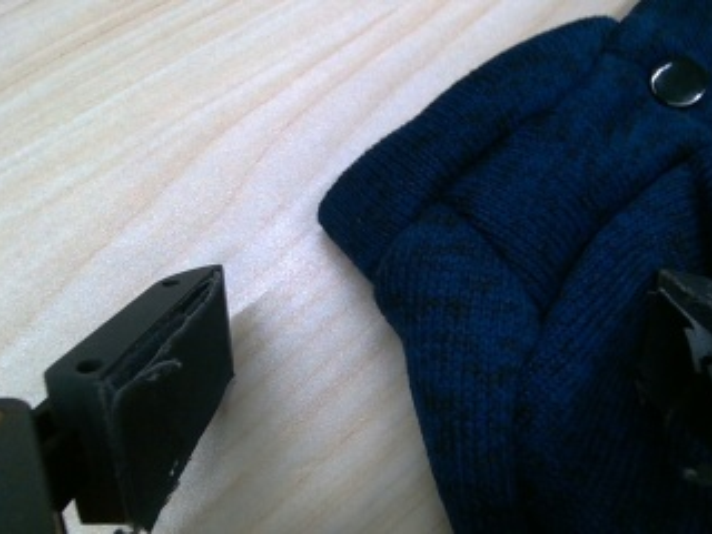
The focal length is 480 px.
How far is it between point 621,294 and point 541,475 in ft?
0.116

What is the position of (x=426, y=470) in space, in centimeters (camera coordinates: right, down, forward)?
(1.4, 4.1, 9.7)

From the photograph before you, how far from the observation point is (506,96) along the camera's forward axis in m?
0.096

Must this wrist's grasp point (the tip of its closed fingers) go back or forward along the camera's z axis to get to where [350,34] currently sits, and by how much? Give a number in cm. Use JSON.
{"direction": "forward", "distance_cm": 2.4}

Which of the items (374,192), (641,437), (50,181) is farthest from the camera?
(50,181)

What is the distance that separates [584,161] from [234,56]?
95 mm

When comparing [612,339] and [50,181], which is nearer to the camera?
[612,339]

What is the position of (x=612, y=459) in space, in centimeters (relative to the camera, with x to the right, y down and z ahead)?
(4.1, 3.1, 7.3)

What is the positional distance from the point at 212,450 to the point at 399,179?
0.065 meters

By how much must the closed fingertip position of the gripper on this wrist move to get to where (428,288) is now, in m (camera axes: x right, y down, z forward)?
(-0.006, -0.004, -0.027)

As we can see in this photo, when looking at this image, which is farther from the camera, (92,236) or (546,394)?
(92,236)

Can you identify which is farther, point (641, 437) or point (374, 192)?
point (374, 192)

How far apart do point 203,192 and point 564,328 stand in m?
0.086

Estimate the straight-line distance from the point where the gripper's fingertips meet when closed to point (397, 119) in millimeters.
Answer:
49

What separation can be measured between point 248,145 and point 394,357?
6.4 centimetres

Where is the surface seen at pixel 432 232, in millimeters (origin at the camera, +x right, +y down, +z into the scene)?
(14, -6, 89)

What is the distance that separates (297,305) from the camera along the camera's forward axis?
0.109 meters

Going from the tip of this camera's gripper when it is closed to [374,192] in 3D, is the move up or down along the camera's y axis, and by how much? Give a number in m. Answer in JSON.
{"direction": "up", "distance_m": 0.023}

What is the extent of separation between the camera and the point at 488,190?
8.9cm

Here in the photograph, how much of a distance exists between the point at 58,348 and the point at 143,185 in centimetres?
4.0

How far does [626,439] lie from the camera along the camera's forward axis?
0.243 ft

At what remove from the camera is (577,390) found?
80mm

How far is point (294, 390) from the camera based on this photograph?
0.102 meters

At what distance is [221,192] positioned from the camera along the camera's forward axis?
118 millimetres

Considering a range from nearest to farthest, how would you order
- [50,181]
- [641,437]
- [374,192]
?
[641,437] < [374,192] < [50,181]

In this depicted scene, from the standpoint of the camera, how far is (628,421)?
0.075m

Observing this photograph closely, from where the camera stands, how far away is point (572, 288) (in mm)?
86
